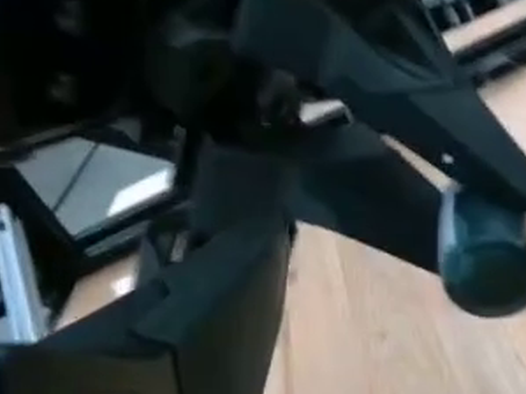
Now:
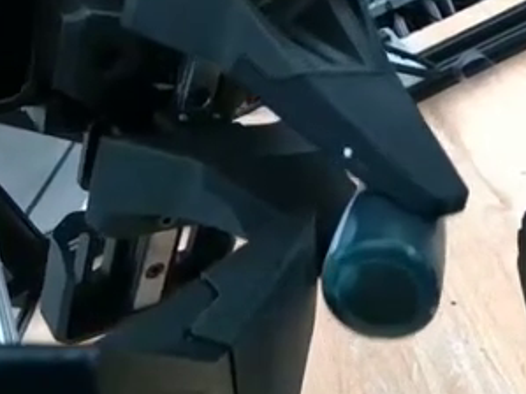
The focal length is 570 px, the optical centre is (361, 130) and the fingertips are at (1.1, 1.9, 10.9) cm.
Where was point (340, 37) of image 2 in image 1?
[415, 52]
